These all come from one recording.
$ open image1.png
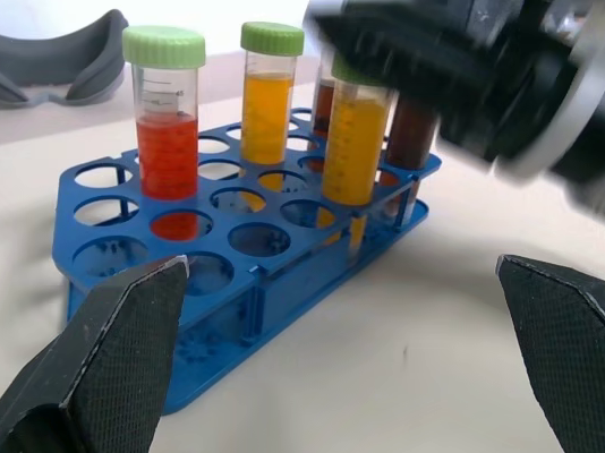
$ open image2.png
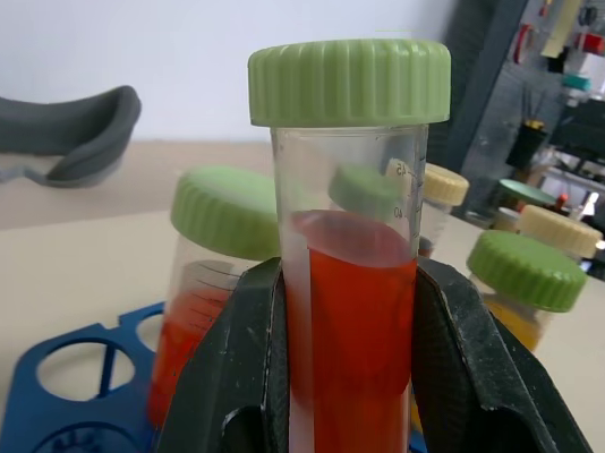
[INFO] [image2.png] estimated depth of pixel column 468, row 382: 6.1 centimeters.
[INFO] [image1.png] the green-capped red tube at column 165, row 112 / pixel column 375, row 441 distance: 16.3 centimeters.
